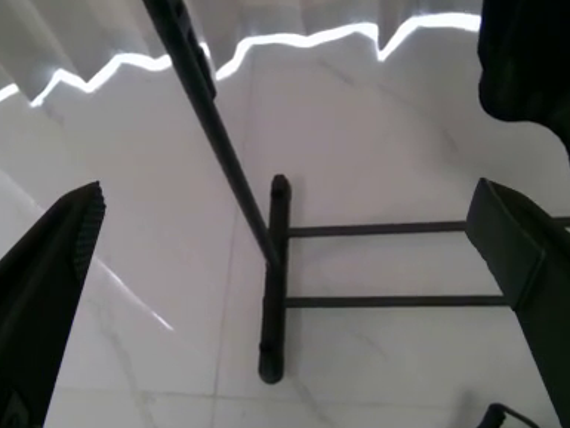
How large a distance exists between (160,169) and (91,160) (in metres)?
0.19

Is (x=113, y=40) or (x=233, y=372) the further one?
(x=113, y=40)

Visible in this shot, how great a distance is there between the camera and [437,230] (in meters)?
0.89

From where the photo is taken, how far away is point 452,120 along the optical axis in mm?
1007

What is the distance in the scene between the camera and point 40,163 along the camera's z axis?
3.691 ft

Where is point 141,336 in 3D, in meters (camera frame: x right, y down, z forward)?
(-0.265, 0.227, 0.872)

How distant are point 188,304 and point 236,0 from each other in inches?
26.81

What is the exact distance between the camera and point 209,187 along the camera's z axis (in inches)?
40.13

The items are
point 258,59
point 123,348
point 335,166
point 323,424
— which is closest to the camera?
point 323,424

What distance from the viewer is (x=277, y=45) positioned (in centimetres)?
118.0

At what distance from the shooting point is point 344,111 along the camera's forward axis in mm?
1062

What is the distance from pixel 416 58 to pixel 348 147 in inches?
10.96

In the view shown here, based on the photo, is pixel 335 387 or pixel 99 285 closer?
pixel 335 387

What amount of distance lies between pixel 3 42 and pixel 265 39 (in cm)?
63.4

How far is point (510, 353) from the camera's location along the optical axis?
2.524ft

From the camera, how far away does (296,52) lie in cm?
116.3

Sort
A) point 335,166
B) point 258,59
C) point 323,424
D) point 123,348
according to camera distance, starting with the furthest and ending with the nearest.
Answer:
1. point 258,59
2. point 335,166
3. point 123,348
4. point 323,424

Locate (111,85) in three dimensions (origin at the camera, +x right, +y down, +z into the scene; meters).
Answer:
(-0.449, -0.334, 1.214)

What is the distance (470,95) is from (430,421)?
649mm

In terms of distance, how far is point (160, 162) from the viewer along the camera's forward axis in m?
1.07

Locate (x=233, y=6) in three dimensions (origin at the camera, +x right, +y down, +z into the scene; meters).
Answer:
(-0.118, -0.472, 1.083)

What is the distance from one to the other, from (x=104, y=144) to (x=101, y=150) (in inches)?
0.71

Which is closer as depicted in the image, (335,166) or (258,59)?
(335,166)
